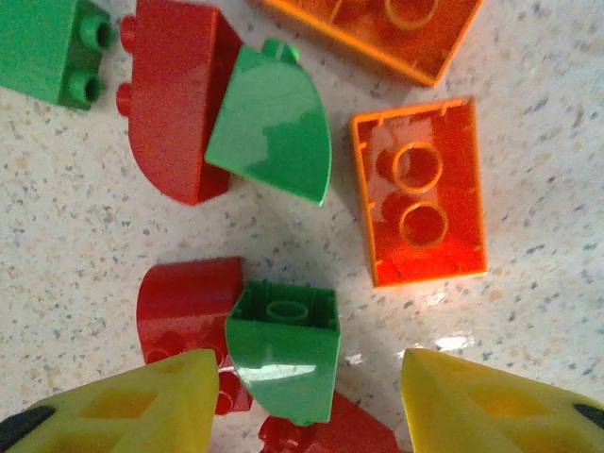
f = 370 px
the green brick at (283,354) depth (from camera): 0.101 m.
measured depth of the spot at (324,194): 0.091 m.
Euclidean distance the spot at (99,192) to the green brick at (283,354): 0.084 m.
